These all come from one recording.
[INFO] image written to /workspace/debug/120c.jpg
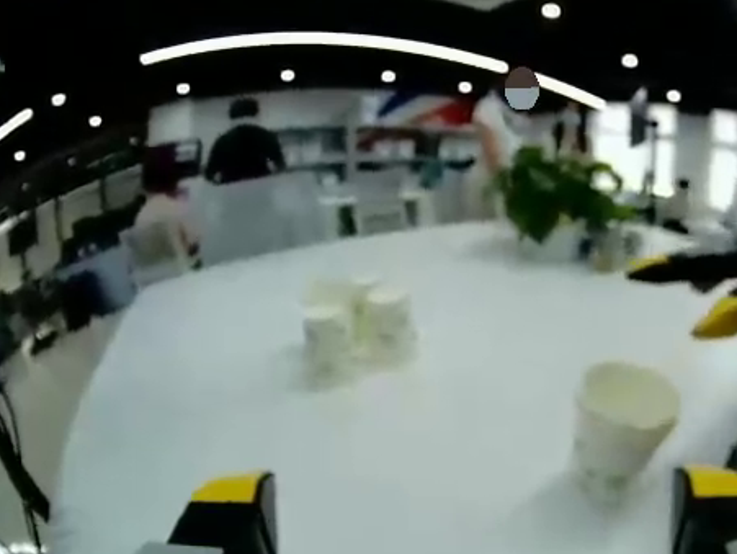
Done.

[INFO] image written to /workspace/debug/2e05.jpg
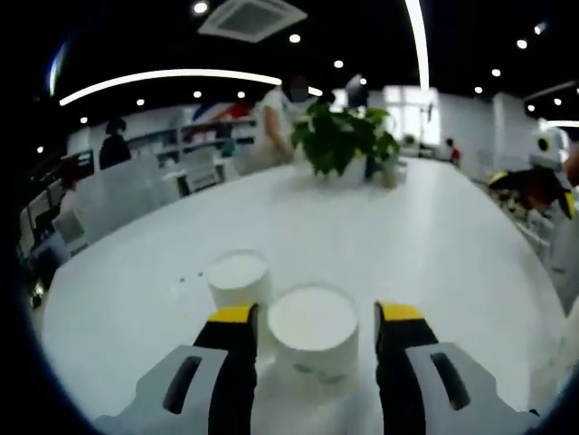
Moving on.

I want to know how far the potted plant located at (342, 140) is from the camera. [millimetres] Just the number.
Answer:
532
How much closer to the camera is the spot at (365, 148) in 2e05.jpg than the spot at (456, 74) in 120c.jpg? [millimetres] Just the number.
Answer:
4863
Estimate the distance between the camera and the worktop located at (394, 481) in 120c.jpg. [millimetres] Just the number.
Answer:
238
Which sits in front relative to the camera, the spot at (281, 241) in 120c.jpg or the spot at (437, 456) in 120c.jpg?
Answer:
spot at (437, 456) in 120c.jpg
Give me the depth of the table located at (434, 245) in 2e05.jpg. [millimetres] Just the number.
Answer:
286
